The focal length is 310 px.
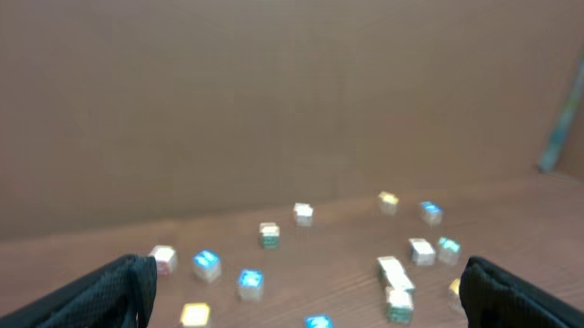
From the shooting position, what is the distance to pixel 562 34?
756mm

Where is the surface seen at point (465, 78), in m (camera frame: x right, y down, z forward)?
(0.417, -0.206, 0.732)

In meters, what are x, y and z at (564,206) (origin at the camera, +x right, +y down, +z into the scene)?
(0.662, 0.104, 0.734)

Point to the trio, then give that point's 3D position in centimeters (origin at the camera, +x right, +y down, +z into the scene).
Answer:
[395,279], at (16.0, 17.8, 47.5)

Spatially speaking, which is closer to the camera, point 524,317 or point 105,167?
point 524,317

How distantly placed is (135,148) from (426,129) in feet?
2.17

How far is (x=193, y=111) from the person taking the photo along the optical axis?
23.83 inches

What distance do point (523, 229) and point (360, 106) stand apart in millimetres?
436

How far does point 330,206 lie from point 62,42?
1.966 ft

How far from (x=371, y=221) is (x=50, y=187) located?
0.65 m

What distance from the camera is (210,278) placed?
1.658 feet

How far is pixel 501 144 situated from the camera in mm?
847

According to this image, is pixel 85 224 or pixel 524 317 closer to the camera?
pixel 524 317

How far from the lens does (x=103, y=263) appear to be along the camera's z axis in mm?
541

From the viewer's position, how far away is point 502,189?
0.81m

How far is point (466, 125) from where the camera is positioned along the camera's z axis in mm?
786

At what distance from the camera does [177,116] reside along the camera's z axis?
603 millimetres

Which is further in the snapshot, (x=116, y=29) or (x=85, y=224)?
(x=85, y=224)
